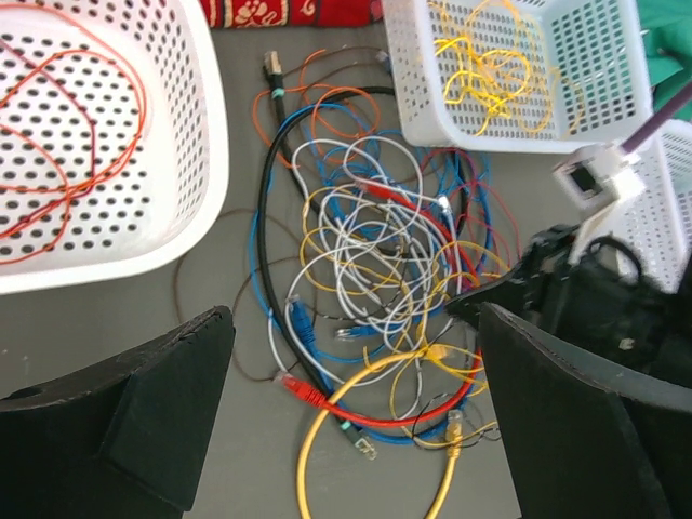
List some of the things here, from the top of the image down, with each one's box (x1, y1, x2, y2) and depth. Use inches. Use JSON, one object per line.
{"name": "white plastic basket", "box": [0, 0, 228, 293], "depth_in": 13.1}
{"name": "white plastic basket", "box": [383, 0, 652, 152], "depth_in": 21.8}
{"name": "white plastic basket", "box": [613, 121, 692, 292], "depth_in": 21.1}
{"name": "blue ethernet cable", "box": [290, 300, 466, 447], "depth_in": 14.3}

